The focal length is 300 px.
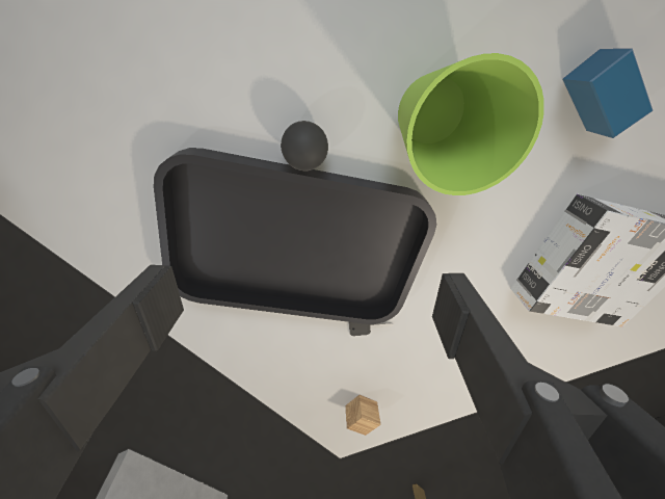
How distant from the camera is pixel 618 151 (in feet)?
0.937

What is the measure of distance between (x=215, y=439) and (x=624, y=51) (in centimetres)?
211.4

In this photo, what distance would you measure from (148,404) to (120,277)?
5.077 feet

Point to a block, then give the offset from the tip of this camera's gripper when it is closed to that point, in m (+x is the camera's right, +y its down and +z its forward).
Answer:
(609, 92), offset (0.218, -0.135, 0.109)

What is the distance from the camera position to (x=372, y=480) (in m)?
2.068

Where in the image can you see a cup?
[471,123]

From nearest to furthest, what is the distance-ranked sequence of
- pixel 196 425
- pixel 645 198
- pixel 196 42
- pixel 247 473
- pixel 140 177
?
pixel 196 42 < pixel 140 177 < pixel 645 198 < pixel 196 425 < pixel 247 473

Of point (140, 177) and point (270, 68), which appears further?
point (140, 177)

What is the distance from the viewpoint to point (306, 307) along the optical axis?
360mm

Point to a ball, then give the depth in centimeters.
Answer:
[304, 146], 23.6 centimeters

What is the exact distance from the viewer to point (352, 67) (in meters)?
0.243

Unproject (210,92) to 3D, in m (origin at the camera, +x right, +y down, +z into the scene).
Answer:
(-0.100, -0.129, 0.249)

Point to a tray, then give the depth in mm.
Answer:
[289, 237], 322 mm

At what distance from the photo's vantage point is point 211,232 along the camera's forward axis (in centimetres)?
31.5

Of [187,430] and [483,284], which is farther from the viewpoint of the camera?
[187,430]

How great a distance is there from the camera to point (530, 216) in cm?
32.0

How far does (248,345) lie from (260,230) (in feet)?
0.604

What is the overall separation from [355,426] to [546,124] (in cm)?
45.4

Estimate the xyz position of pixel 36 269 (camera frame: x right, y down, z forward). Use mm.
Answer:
(-1038, 71, 1067)

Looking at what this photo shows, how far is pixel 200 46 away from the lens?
0.763 feet

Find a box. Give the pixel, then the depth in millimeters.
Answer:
(596, 263), 304 millimeters

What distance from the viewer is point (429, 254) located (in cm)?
34.2

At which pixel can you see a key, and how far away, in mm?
(365, 329), 399 mm
